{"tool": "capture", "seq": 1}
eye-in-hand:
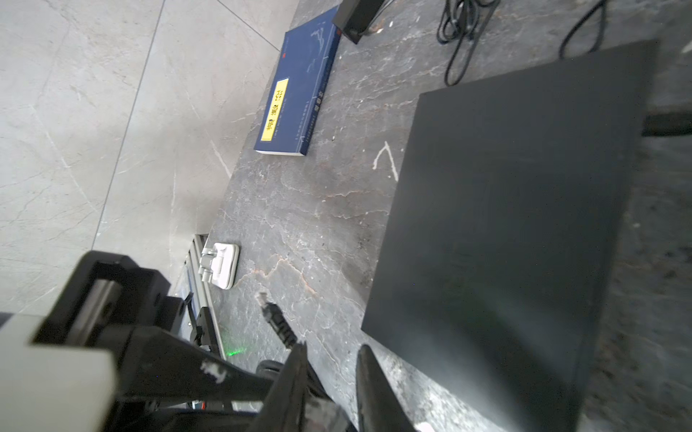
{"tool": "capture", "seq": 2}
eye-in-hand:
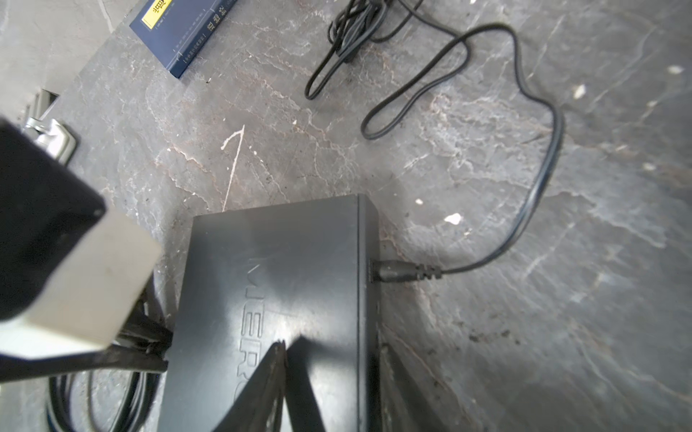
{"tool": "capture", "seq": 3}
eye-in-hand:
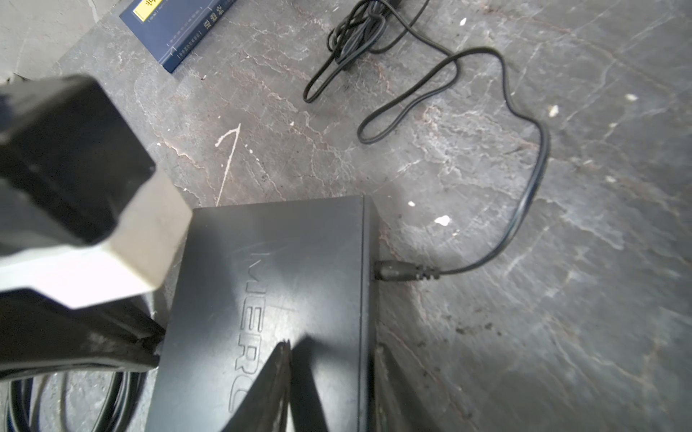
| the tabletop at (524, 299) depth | 97 mm |
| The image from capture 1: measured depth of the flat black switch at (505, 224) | 117 mm |
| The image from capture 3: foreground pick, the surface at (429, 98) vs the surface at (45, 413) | the surface at (429, 98) |
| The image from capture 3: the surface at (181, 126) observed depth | 208 mm |
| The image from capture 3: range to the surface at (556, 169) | 106 mm |
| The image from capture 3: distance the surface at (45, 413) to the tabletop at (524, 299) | 302 mm |
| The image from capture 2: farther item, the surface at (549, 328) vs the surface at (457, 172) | the surface at (457, 172) |
